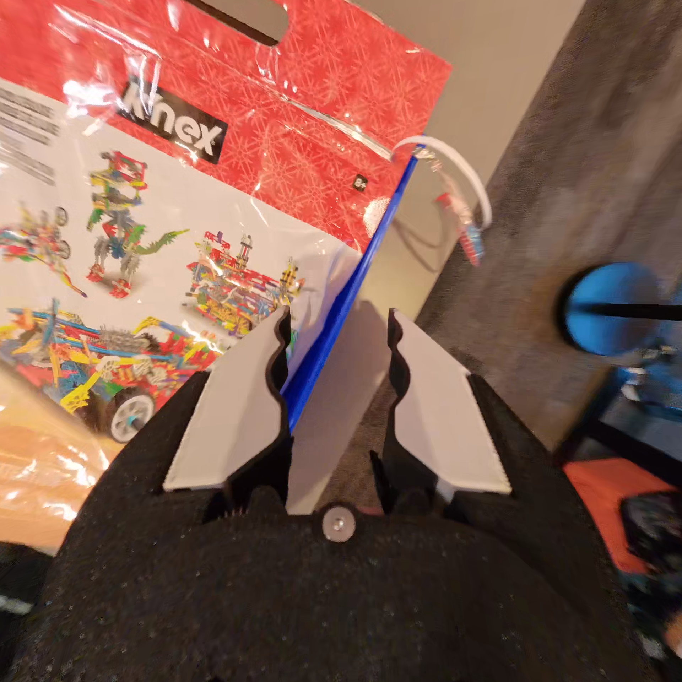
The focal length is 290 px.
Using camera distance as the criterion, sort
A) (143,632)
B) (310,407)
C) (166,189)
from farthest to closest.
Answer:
(310,407)
(166,189)
(143,632)

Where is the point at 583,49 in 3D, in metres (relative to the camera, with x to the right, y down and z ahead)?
(0.893, -1.073, 1.052)

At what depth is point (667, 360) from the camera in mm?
1206

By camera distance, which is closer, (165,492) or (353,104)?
(165,492)

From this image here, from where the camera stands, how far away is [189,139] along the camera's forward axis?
0.180 meters

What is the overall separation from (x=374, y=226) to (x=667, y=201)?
5.440ft

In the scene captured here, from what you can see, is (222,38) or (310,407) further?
(310,407)

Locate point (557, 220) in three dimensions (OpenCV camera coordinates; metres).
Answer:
(0.874, -0.487, 1.153)

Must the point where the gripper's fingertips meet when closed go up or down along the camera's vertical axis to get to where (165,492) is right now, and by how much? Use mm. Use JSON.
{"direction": "down", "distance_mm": 47}

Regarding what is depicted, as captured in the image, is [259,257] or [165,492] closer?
[165,492]

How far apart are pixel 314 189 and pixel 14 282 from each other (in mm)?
207

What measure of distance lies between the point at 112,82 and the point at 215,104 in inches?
2.42

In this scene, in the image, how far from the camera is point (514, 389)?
1.268 metres

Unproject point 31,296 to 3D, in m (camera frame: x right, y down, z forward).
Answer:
(-0.208, -0.030, 0.192)

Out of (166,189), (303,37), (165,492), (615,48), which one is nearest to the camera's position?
(165,492)

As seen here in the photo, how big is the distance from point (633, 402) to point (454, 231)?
1.563 meters

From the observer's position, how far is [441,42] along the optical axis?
0.250m

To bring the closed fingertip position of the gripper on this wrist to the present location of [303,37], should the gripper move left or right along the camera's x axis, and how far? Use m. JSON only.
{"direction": "left", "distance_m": 0.022}

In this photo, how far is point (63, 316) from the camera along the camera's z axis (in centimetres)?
19.6

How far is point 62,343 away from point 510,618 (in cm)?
26.9

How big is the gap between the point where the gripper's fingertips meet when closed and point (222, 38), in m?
0.175

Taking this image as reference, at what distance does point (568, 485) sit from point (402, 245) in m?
0.249

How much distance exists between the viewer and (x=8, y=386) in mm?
187

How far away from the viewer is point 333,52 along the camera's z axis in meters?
0.164

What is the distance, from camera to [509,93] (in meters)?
0.254

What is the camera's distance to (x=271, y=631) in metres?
0.040

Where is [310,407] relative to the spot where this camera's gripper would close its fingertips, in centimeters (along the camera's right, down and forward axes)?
(-3.2, 8.6, 15.1)
